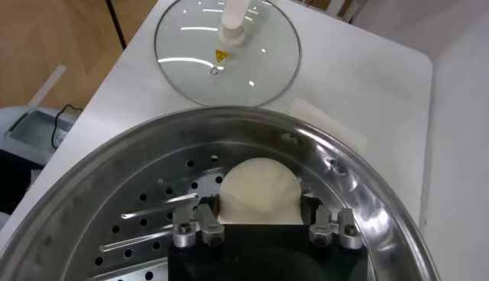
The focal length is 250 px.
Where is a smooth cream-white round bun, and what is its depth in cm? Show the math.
Location: (259, 191)
Endpoints: (219, 190), (301, 190)
Apparent span = 301 - 219 = 82 px
Real span: about 7.4 cm
Distance = focal length * real span / apparent span = 250 * 7.4 / 82 = 22.6 cm
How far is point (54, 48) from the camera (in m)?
1.301
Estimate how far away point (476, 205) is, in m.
0.332
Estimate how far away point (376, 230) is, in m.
0.205
